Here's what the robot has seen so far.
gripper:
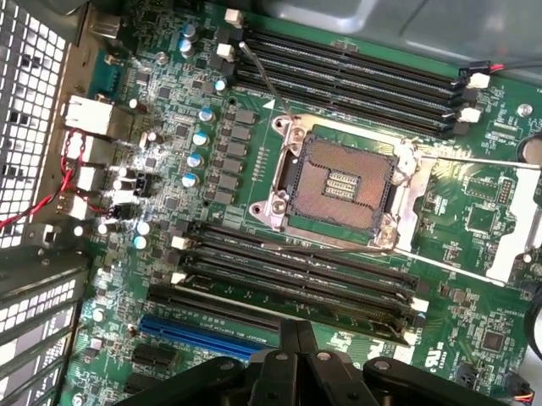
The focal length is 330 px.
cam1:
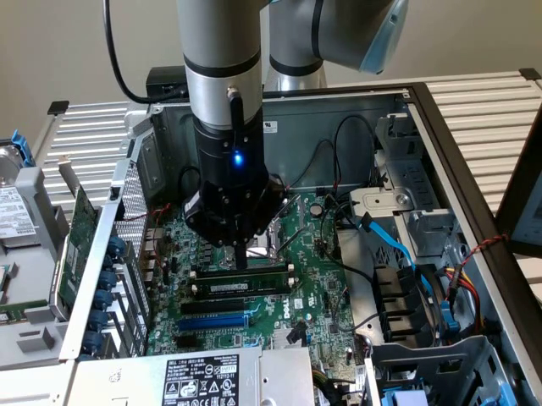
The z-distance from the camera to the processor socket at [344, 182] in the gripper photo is 8 inches.
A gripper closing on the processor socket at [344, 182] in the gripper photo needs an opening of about 2 inches.
